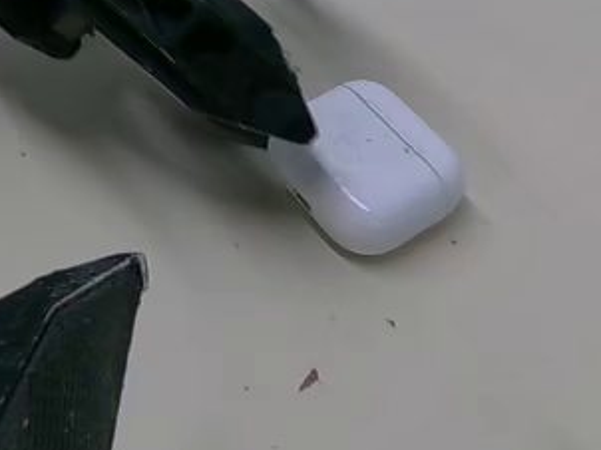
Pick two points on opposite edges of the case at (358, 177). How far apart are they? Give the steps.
Physical span ~ 4.5 cm
Opposite edges: (314, 222), (418, 118)
Span in the image = sqrt((418 - 314)**2 + (222 - 118)**2) = 147 px
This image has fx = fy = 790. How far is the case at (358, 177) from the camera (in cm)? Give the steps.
Depth = focal length * physical span / span in the image = 790 * 4.5 / 147 = 24.2 cm
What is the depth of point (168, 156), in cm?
24.7
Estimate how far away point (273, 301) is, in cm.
21.3
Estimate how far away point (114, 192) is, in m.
0.236
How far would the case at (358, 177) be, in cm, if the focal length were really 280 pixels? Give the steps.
Depth = focal length * physical span / span in the image = 280 * 4.5 / 147 = 8.6 cm
